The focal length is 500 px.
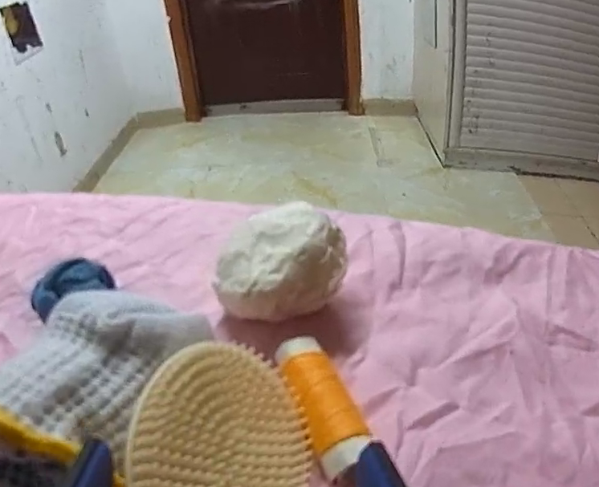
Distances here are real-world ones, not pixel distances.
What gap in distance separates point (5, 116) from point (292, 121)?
1.39 m

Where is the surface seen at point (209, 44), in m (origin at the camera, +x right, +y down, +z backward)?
(-0.413, -1.015, -2.321)

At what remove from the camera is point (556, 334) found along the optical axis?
0.19m

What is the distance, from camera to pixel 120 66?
2.32 metres

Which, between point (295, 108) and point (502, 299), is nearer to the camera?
point (502, 299)

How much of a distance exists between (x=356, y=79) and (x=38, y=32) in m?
1.47

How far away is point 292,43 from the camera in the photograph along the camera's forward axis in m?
2.32

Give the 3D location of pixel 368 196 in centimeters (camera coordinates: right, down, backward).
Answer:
(24.8, -17.2, -177.9)

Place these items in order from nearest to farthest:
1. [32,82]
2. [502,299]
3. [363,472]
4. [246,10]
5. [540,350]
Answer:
[363,472], [540,350], [502,299], [32,82], [246,10]

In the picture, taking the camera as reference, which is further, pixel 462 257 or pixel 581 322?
pixel 462 257

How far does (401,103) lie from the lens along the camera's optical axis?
7.978 feet

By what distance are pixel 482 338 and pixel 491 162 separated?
1.92 m

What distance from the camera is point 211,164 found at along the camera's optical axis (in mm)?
2056

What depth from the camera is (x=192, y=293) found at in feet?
0.73

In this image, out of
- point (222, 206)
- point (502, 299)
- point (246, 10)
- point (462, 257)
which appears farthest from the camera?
point (246, 10)

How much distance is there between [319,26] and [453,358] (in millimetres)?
2347

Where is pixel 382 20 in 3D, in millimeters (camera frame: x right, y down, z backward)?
(419, -1082, -2192)

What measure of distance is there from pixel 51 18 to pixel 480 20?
1.59 m

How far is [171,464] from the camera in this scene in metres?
0.12

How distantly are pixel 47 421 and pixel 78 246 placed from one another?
0.17 m

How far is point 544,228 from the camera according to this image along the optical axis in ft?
5.27

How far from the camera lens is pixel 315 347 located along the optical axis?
7.00 inches

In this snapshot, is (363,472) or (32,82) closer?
(363,472)
